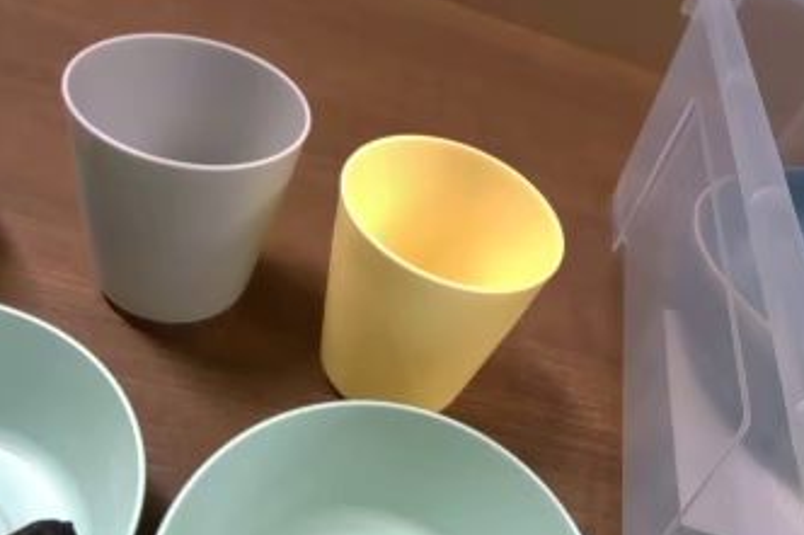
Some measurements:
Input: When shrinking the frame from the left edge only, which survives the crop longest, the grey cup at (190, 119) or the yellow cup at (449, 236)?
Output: the yellow cup
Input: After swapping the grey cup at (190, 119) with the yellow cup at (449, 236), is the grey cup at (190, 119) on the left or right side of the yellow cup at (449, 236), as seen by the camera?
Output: right
